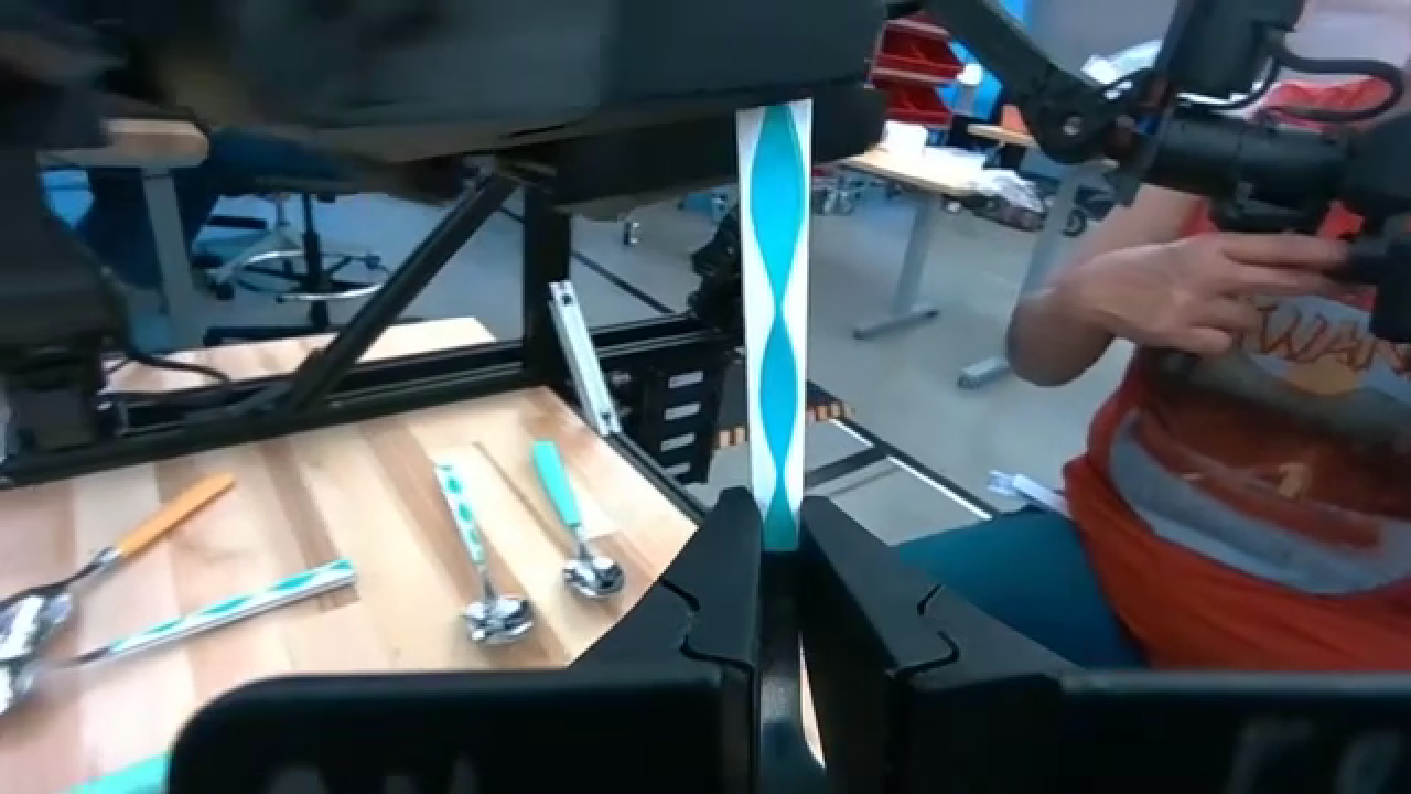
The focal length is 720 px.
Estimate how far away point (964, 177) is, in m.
3.071
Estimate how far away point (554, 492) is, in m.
0.538
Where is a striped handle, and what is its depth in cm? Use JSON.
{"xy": [772, 512], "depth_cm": 9.8}
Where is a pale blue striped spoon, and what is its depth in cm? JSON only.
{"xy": [772, 309], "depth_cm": 9.7}
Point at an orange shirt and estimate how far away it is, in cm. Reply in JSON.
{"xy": [1233, 420], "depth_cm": 57.5}
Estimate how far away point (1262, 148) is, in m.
0.403
